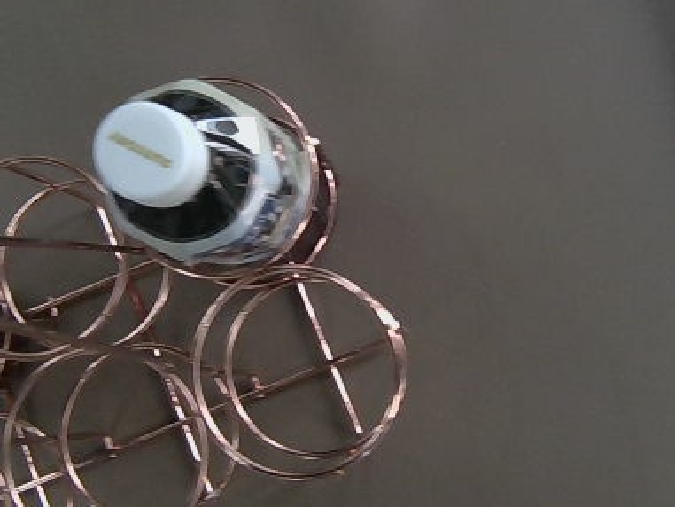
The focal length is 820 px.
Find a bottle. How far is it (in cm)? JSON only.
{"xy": [204, 179], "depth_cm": 25.3}
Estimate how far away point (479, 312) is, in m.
0.448
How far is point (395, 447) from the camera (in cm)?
44.4
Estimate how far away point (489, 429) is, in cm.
44.2
